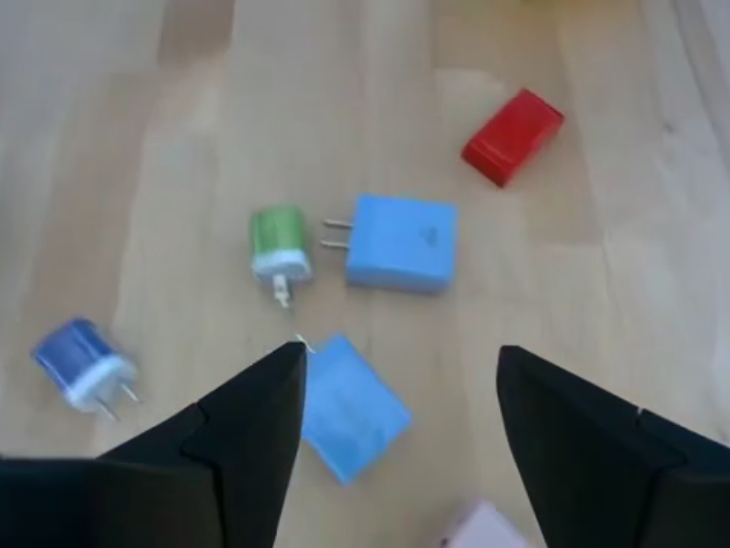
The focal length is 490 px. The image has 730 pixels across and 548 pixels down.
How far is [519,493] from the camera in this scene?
244 mm

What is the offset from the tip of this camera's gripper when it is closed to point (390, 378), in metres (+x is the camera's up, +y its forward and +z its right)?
(-0.035, 0.151, 0.005)

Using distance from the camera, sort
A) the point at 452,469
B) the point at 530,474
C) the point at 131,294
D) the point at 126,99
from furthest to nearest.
the point at 126,99 → the point at 131,294 → the point at 452,469 → the point at 530,474

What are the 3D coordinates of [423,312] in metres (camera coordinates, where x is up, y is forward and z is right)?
(-0.022, 0.275, 0.032)

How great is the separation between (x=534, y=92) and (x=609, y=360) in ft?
0.605

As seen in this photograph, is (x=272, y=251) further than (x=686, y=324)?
No

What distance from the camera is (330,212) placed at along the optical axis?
29.4 centimetres

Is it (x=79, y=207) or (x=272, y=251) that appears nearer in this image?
(x=272, y=251)

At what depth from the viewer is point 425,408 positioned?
0.839 ft

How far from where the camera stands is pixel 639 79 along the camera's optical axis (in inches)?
13.75

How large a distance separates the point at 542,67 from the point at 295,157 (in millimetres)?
186

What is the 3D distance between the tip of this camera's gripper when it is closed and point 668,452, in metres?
0.057

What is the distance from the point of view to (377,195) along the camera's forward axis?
30.0cm

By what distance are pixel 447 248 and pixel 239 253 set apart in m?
0.117

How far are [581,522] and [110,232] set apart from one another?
279 millimetres

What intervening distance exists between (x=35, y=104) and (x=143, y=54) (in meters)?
0.075

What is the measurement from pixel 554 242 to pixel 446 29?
17.5 centimetres

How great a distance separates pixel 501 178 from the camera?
0.992 feet

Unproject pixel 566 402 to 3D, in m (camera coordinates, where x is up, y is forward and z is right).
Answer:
(-0.020, 0.077, 0.031)

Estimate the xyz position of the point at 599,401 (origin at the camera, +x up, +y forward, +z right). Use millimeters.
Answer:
(-20, 77, 37)

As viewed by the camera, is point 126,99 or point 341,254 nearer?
point 341,254

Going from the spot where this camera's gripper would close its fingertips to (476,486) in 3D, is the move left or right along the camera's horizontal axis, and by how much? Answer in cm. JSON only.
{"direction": "right", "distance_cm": 4.8}

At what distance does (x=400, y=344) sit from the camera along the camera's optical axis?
267mm

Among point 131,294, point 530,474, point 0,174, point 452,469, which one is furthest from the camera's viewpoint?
point 0,174

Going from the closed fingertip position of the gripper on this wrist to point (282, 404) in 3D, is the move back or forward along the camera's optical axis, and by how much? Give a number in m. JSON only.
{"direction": "back", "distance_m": 0.025}

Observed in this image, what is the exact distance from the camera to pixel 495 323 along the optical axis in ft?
0.905

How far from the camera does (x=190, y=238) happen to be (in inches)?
11.06
